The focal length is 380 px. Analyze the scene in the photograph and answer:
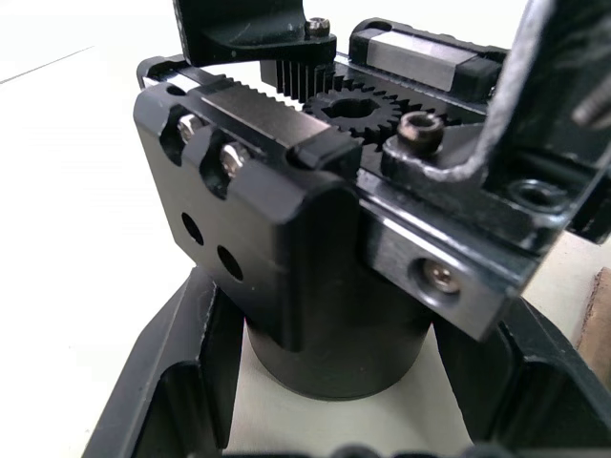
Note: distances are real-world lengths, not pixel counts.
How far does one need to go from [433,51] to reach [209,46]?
0.04m

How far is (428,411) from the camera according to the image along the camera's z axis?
8.4 centimetres

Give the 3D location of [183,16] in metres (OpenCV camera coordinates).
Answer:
(-0.021, -0.037, 0.065)

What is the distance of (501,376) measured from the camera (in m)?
0.06

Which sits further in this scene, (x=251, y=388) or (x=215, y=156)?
(x=251, y=388)

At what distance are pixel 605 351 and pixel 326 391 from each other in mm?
70

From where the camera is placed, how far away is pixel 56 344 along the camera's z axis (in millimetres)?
95

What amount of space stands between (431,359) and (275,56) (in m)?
0.08

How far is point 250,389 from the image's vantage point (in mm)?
90

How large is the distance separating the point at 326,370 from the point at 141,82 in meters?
0.07

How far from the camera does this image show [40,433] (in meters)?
0.08

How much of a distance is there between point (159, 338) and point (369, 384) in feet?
0.16

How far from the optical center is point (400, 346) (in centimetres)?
7.5

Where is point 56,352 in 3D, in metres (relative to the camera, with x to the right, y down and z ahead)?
(-0.062, 0.032, 0.093)

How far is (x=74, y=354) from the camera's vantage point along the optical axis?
9.3 cm

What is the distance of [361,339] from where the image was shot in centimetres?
6.9

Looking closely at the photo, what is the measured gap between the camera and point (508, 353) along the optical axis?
0.06 m

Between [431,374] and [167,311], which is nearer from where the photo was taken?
[167,311]

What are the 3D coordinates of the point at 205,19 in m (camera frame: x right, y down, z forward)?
(-0.018, -0.037, 0.066)
